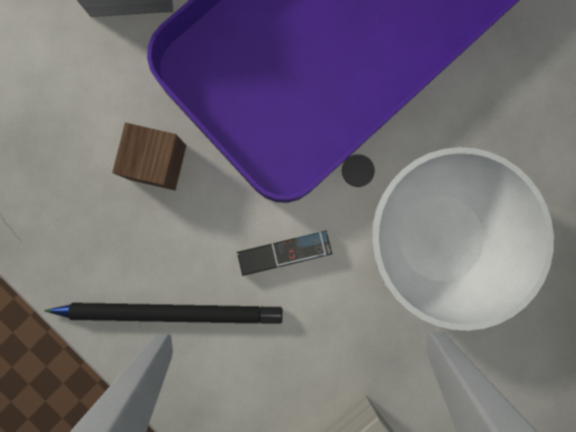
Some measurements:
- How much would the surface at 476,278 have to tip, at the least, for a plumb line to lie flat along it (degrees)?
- 54°.
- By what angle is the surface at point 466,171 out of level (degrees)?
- 59°.
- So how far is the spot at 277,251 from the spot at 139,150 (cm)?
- 9 centimeters.
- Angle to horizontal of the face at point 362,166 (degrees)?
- 0°.
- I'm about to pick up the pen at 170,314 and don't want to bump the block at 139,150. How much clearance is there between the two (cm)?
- 6 centimeters.
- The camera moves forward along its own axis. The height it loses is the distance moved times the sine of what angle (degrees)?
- 86°.
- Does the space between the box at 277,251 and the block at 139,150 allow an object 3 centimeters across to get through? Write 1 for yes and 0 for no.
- 1
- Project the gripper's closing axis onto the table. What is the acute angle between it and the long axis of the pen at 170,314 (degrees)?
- 2°.
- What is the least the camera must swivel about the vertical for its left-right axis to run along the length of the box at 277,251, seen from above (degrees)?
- 13°.
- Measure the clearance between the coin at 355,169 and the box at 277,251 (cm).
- 3 centimeters.
